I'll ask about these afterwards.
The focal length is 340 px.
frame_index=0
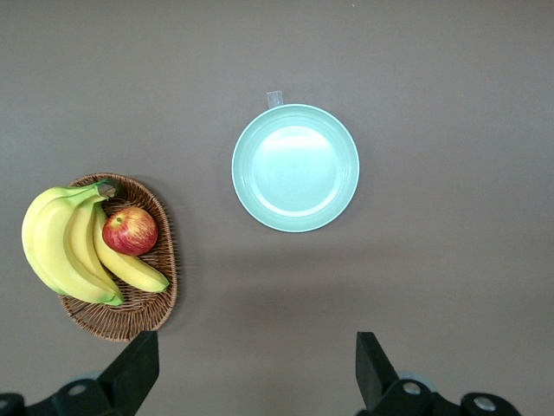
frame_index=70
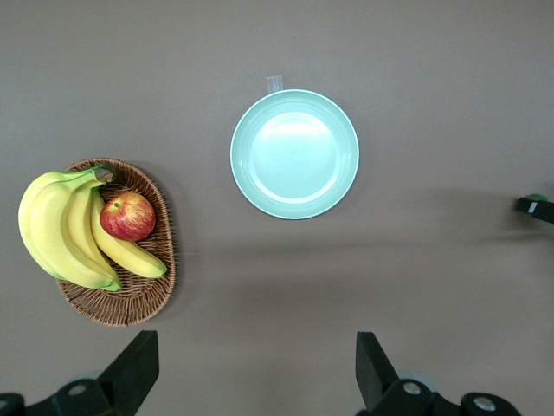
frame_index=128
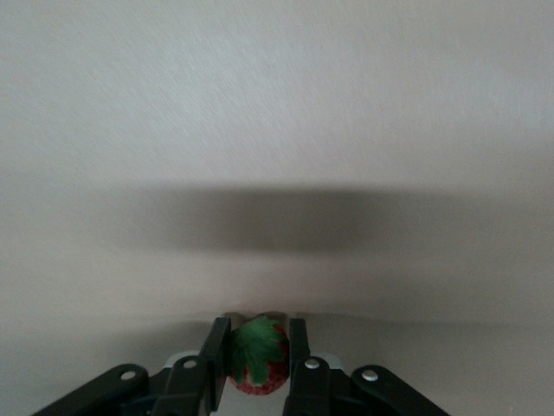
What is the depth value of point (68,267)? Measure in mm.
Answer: 155
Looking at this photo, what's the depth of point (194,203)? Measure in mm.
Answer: 153
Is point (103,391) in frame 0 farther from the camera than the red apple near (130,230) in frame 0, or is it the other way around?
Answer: red apple near (130,230) in frame 0
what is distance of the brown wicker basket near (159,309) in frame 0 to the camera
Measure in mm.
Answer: 556
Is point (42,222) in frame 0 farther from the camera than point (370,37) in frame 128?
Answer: Yes.
